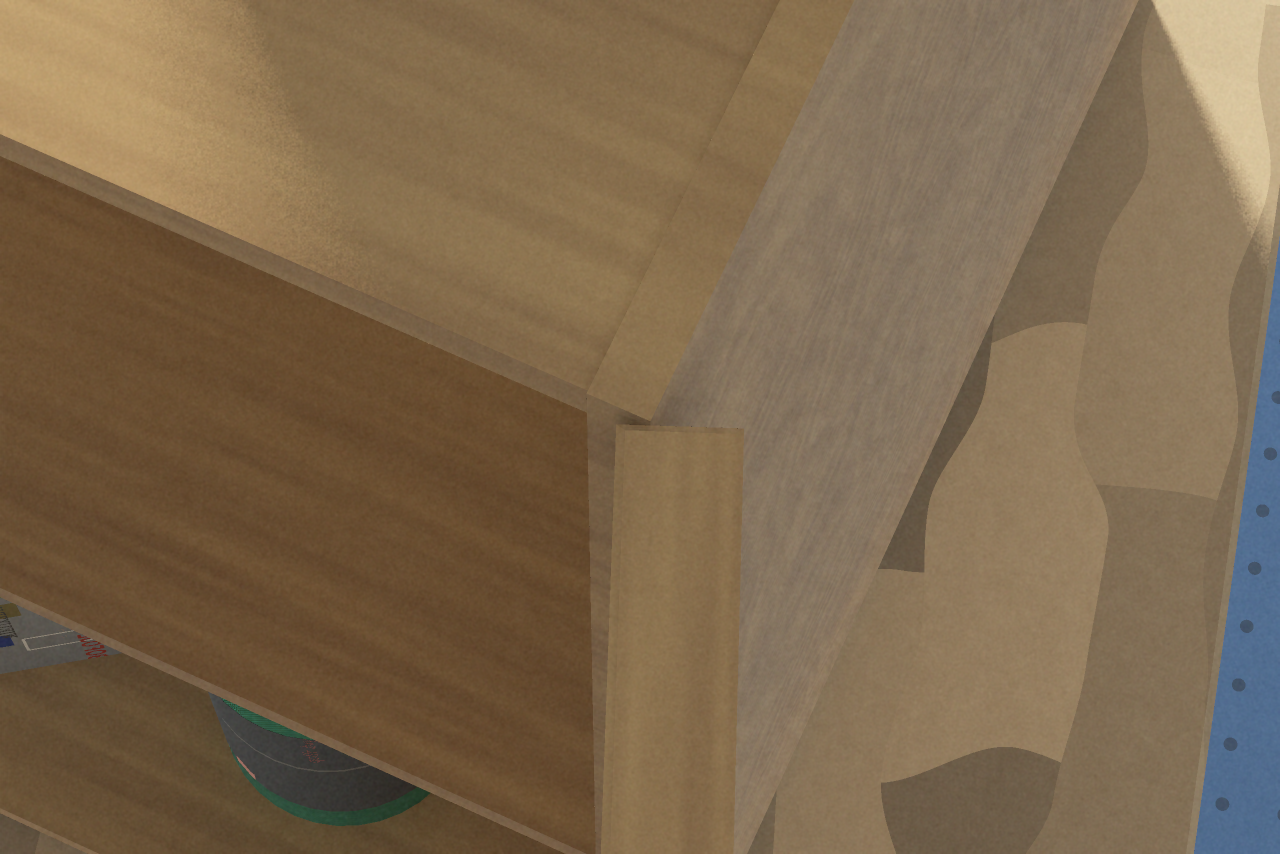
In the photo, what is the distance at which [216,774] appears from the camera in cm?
90.0

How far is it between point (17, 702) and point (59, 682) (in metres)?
0.01

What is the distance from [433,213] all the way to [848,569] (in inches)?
15.93

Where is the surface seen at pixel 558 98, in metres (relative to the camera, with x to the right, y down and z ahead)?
(-0.009, -0.037, 0.437)

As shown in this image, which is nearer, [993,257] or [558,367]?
[558,367]

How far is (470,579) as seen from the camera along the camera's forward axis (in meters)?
0.67

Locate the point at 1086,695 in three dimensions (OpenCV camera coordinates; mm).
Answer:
(105, 63, 917)

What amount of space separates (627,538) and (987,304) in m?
0.49

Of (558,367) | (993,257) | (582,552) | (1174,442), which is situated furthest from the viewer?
(1174,442)

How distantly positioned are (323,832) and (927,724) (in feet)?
0.47

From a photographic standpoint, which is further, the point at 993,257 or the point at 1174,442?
the point at 1174,442

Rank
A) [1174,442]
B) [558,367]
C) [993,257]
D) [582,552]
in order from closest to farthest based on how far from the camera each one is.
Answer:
[558,367]
[582,552]
[993,257]
[1174,442]

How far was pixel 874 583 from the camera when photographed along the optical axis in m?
0.93

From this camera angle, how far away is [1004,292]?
947 mm

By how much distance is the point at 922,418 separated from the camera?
85.3 centimetres

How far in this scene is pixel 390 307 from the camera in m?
0.43

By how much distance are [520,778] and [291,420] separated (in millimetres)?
75

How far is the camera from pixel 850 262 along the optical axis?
1.838 feet

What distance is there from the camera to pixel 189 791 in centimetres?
89.9

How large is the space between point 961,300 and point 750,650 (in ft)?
0.53

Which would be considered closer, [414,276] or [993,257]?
[414,276]

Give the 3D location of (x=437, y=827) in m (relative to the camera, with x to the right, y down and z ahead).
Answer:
(-0.047, 0.092, 0.897)

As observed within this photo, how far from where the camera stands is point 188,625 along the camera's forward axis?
2.180ft
